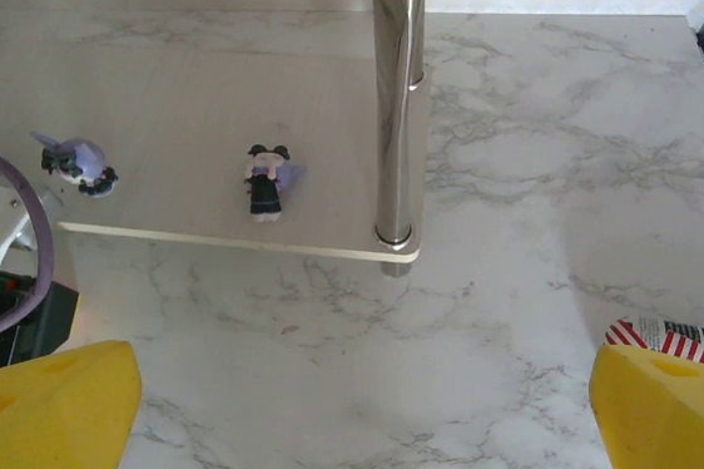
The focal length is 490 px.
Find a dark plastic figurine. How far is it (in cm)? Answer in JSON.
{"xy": [79, 161], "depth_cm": 36.3}
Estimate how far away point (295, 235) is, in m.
0.378
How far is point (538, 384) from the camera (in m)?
0.374
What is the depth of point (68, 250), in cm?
45.2
